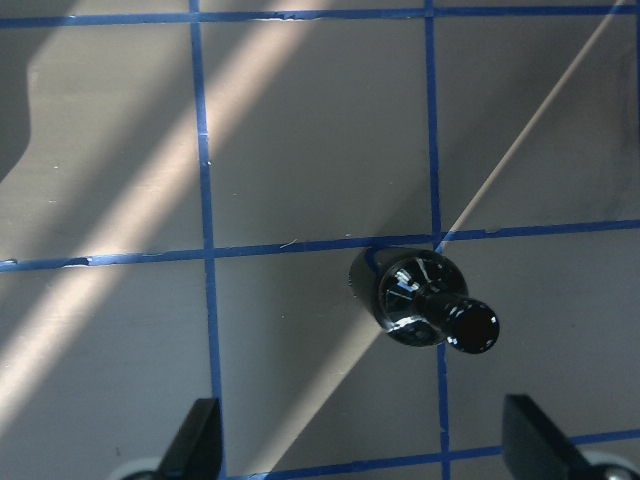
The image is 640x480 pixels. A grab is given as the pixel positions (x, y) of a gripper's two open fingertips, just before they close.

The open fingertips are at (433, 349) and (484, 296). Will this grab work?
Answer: Yes

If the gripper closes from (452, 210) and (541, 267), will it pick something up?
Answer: No

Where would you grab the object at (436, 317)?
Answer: [[429, 352], [468, 277]]

